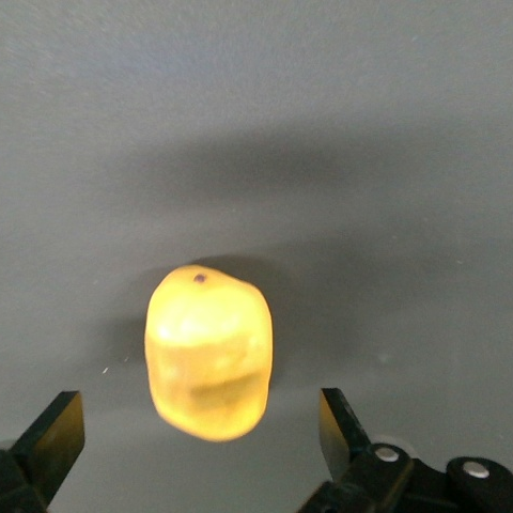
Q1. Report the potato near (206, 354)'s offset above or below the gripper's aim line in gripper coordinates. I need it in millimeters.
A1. Up: 20 mm

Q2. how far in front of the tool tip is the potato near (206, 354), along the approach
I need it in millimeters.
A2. 18 mm

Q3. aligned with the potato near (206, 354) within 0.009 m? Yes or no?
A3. No

